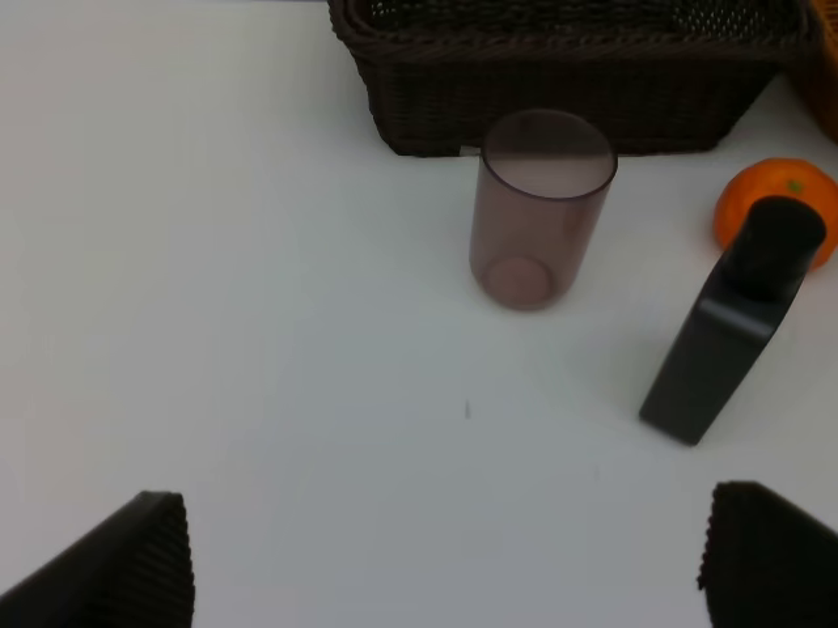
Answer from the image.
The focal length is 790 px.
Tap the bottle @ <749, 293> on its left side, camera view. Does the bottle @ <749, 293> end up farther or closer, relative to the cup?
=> Farther.
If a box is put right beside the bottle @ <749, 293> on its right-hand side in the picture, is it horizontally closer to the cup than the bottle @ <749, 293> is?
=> No.
